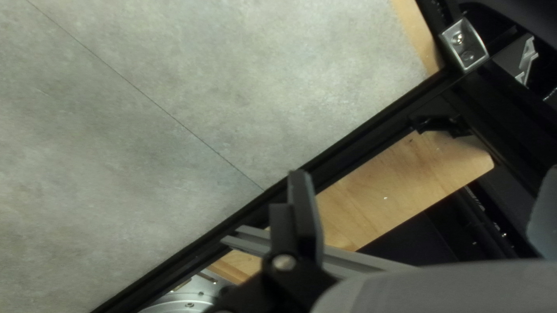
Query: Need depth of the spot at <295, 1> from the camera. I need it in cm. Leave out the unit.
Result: 25.0
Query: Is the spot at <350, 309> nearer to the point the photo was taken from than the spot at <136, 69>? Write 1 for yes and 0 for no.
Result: 1
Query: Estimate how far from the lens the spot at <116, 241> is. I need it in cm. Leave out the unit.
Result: 34.7
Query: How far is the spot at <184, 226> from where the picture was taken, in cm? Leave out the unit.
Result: 35.3
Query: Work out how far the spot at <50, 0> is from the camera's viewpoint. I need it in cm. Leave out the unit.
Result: 22.3
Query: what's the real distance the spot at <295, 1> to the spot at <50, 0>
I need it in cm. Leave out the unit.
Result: 13.6
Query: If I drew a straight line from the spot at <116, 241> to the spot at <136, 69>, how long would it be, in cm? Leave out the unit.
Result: 16.4
